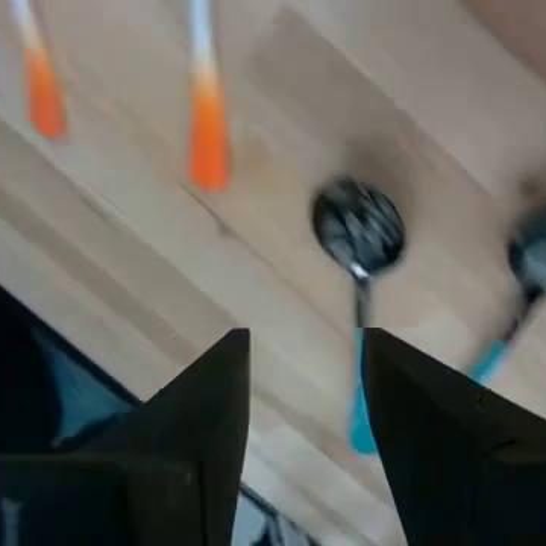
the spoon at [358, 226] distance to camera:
168 millimetres
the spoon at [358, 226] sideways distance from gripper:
19 millimetres to the right
